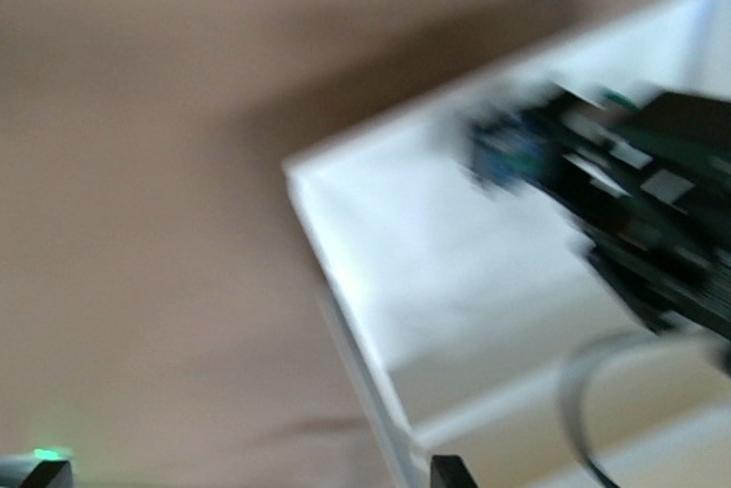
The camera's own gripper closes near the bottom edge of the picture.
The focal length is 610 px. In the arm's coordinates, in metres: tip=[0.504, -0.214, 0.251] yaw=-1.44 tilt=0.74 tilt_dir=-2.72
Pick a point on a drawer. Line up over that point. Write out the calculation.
Drawer: pixel (445, 283)
Spot straight below the gripper: (155, 40)
Offset right in the image ≈ 0.178 m
Offset up in the image ≈ -0.192 m
Image right, in the arm's axes = (cos(yaw), sin(yaw)) = (cos(-1.44), sin(-1.44)) = (0.130, -0.991)
Image up, in the arm's axes = (-sin(yaw), cos(yaw)) = (0.991, 0.130)
Move = offset right · image right + offset up · image up = 0.178 · (0.130, -0.991) + (-0.192) · (0.991, 0.130) = (-0.167, -0.201) m
Target = tip + move = (0.504, -0.214) + (-0.167, -0.201) = (0.337, -0.415) m
Distance to move = √((-0.167)² + (-0.201)²) = 0.261 m
Lined up already (within 0.02 m)? 0.261 ≥ 0.02, so no
